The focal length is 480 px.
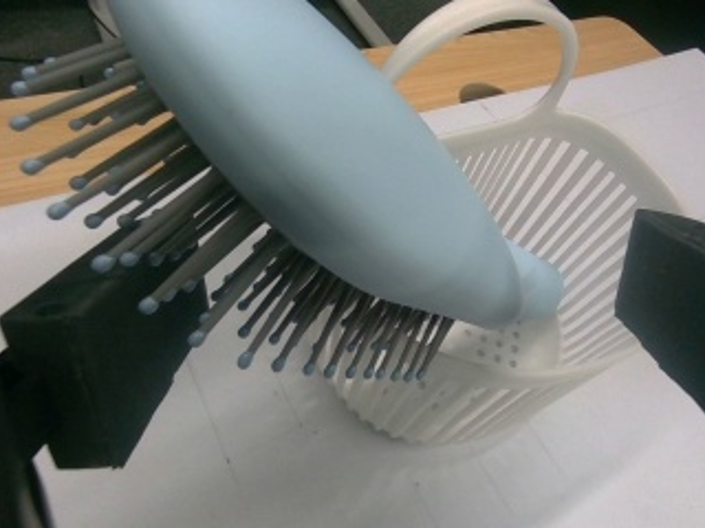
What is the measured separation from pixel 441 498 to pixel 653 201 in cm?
14.5

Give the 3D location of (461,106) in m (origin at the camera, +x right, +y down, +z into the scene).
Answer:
(0.078, -0.112, 0.334)

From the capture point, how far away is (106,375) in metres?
0.068

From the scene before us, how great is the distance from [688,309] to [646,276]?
0.012m

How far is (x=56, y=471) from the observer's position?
175 mm

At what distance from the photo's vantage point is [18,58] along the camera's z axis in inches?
48.11

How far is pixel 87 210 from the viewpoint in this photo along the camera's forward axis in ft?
0.778

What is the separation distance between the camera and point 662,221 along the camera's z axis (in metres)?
0.085

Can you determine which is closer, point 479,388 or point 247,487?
point 479,388

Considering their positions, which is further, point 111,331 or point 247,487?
point 247,487

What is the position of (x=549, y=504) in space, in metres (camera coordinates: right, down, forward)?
(0.083, 0.101, 0.193)

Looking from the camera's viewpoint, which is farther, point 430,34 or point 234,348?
point 234,348

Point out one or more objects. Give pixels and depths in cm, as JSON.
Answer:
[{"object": "single white slatted plastic basket", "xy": [571, 221], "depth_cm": 21.2}]

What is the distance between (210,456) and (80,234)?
0.398ft

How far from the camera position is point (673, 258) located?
0.259ft

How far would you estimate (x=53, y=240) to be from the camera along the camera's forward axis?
0.740ft

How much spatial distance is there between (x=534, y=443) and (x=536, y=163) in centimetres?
12.4

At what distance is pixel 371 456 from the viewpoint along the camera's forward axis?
19.4 centimetres
